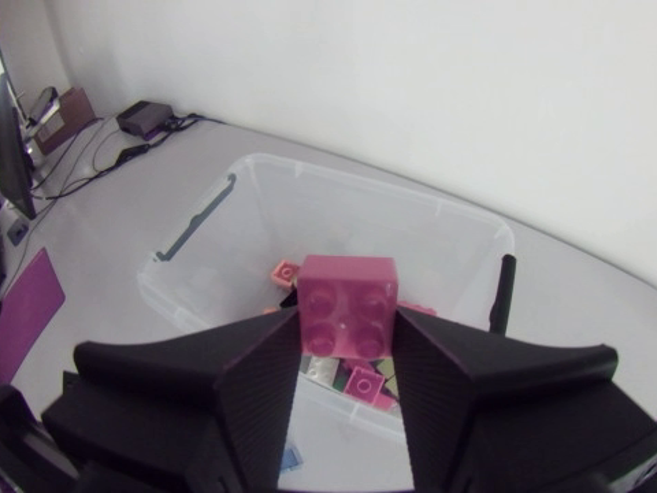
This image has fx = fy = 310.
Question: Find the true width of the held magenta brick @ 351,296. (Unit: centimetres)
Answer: 3.1 centimetres, roughly.

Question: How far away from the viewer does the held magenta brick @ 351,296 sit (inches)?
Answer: Somewhere near 3.7 inches.

